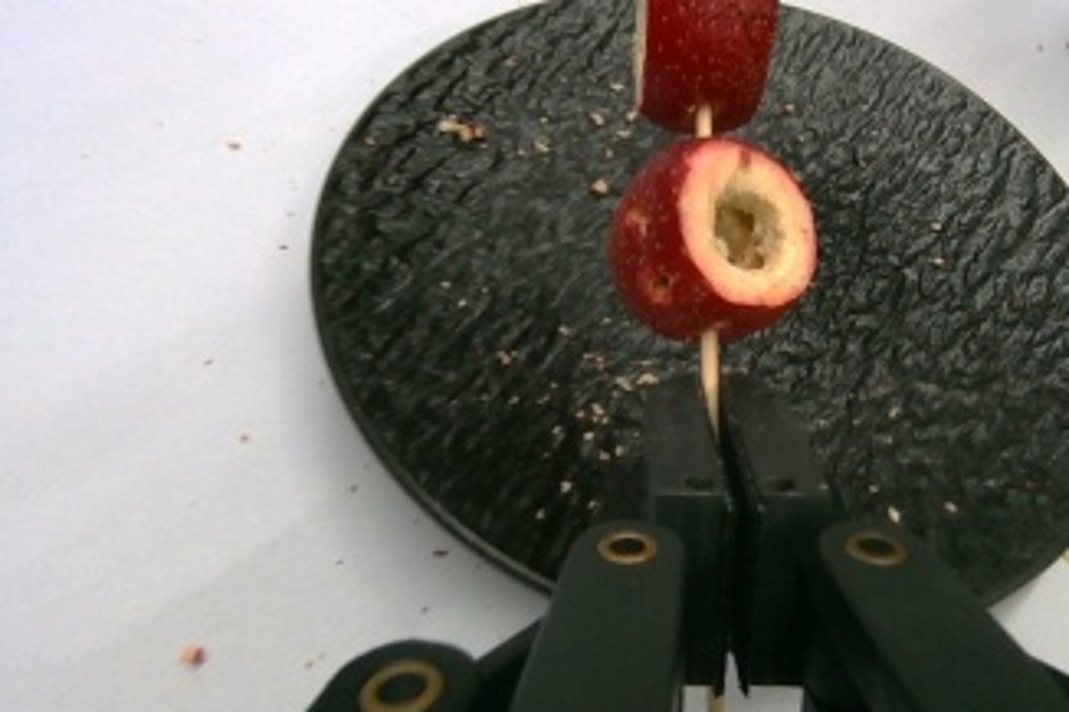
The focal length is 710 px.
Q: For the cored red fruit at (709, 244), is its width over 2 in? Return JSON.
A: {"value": false}
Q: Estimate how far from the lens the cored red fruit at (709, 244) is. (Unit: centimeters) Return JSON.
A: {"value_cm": 9.0}
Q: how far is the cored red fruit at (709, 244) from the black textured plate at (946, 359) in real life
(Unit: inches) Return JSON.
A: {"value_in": 4.7}
